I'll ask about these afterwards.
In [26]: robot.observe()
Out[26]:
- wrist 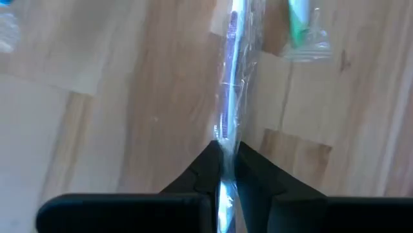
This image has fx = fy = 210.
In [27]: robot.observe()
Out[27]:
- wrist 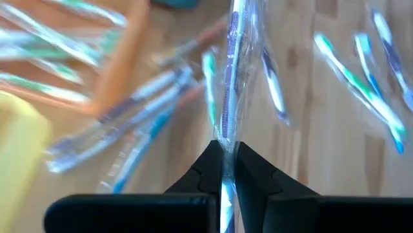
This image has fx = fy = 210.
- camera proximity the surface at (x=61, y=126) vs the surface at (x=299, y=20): the surface at (x=61, y=126)
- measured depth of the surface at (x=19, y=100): 0.196 m
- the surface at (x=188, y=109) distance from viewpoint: 0.274 m
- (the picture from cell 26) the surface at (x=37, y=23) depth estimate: 0.083 m
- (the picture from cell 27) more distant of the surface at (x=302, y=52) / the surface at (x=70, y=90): the surface at (x=302, y=52)
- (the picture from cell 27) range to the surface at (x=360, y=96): 0.306 m
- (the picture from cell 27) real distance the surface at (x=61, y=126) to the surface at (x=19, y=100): 0.061 m
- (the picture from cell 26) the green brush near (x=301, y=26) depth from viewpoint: 0.105 m
